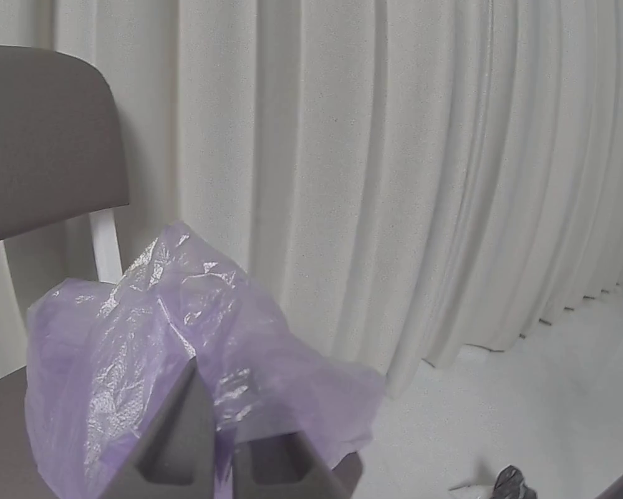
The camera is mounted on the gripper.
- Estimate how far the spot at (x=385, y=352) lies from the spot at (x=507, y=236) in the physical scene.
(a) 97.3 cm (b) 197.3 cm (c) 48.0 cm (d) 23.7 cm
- c
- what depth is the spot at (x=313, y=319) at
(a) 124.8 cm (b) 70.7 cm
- b
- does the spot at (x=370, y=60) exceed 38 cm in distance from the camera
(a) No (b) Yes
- b
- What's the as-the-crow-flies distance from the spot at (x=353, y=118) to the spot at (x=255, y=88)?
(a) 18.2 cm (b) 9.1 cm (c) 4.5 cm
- a
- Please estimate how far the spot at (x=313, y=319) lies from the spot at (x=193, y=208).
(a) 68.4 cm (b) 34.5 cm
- b
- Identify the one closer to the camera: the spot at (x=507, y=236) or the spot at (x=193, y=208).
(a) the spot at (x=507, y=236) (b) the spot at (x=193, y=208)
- b
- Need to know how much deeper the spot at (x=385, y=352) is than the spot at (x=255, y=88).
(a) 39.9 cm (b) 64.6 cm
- a
